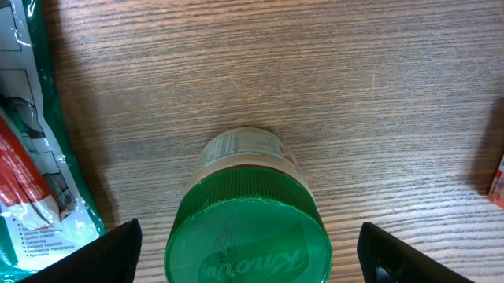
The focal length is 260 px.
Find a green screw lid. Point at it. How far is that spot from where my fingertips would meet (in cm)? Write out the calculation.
Where the fingertips would meet: at (248, 234), depth ≈ 9.5 cm
Green screw lid: at (246, 229), depth ≈ 9.2 cm
Ahead = object depth - fingertip depth = 9.2 - 9.5 = -0.3 cm
Right of the fingertips ≈ -0.1 cm
Down from the fingertips ≈ -0.3 cm
Total distance = sqrt(ahead^2 + right^2 + down^2) = sqrt((-0.3)^2 + (-0.1)^2 + (-0.3)^2) = 0.4 cm
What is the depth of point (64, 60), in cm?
15.0
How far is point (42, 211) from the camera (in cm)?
14.5
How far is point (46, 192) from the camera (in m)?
0.144
